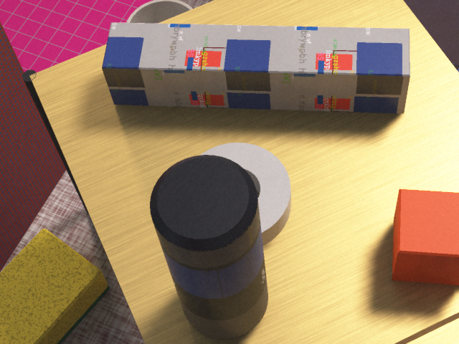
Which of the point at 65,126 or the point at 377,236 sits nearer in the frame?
the point at 377,236

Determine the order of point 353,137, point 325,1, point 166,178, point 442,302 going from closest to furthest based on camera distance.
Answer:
point 166,178, point 442,302, point 353,137, point 325,1

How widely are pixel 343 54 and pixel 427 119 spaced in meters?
0.076

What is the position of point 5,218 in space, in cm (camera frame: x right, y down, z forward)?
(-37.7, 7.9, 147.1)

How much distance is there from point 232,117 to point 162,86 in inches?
2.10

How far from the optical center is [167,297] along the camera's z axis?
54.3cm

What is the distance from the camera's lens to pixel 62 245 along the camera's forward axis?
0.759 metres

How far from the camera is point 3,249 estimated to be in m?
1.503

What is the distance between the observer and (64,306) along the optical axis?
73.1cm

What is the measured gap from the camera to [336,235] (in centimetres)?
55.5

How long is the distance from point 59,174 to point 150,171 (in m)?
1.040

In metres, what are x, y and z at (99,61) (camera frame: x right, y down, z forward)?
(-0.095, -0.081, 0.641)

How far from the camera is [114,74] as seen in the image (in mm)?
587

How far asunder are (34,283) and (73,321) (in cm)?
4.7

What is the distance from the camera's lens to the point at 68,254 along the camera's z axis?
0.755m

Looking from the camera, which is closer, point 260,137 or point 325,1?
point 260,137

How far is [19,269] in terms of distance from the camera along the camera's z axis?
2.464 feet
